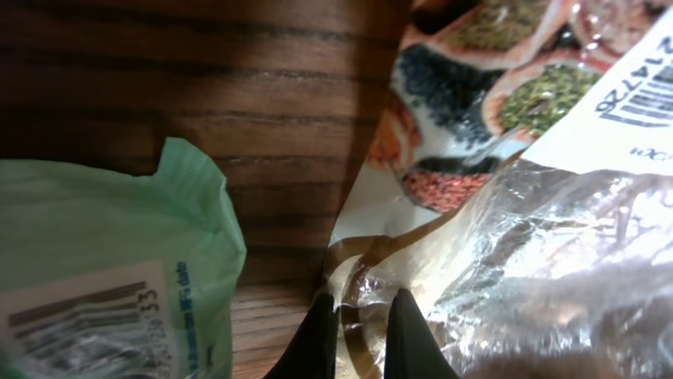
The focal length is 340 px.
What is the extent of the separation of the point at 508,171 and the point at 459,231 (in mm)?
21

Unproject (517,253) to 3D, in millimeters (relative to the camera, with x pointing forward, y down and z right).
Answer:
(113, 21, 60)

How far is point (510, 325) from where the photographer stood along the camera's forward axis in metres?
0.13

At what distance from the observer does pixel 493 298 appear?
4.84 inches

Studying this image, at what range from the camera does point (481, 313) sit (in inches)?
4.93

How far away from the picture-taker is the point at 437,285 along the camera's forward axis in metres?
0.11

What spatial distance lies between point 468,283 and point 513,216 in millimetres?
28

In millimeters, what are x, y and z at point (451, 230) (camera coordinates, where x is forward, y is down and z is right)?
(93, 11, 31)

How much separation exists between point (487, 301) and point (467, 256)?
1.21 inches

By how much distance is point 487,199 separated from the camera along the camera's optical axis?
9.4 centimetres

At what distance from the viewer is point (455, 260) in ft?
0.34

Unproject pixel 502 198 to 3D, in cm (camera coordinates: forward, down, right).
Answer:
(9.6, 0.2, 4.6)

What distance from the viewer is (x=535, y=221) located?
4.21 inches

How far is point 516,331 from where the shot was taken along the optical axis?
134mm

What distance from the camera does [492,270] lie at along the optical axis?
11.5cm
